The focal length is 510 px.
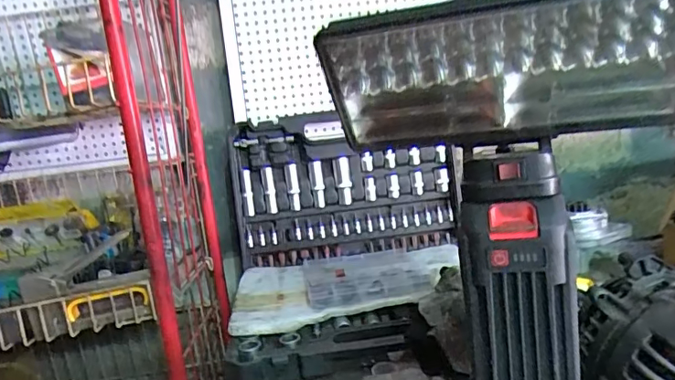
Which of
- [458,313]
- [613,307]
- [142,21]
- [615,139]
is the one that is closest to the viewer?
[613,307]

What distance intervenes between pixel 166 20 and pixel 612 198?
2.913 feet

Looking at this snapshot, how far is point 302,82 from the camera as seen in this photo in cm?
88.2

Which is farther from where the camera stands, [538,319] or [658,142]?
[658,142]

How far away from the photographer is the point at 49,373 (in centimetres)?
92.1

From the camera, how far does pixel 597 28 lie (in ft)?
0.943

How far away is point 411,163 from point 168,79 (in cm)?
42.9

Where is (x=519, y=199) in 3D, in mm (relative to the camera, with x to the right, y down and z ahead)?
(125, 7, 350)

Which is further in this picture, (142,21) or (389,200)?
(389,200)

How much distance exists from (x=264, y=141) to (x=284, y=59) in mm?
142

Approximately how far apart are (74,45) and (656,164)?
104.9cm

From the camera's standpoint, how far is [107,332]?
36.45 inches

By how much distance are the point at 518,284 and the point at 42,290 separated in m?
0.538

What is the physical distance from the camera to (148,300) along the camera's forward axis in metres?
0.622

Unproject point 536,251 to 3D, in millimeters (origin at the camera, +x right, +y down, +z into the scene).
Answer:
(131, 41, 336)

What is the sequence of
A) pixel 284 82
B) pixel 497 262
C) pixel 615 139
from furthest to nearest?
pixel 615 139 → pixel 284 82 → pixel 497 262

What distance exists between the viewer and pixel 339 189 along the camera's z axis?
2.909ft

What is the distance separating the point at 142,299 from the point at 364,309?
0.280 metres

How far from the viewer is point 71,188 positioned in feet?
2.854

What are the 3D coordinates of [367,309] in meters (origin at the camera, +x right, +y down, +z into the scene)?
(0.039, 0.158, 0.674)

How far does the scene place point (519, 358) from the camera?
14.14 inches

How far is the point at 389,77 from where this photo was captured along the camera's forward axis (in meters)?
0.332

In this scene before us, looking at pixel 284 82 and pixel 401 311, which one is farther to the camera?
pixel 284 82
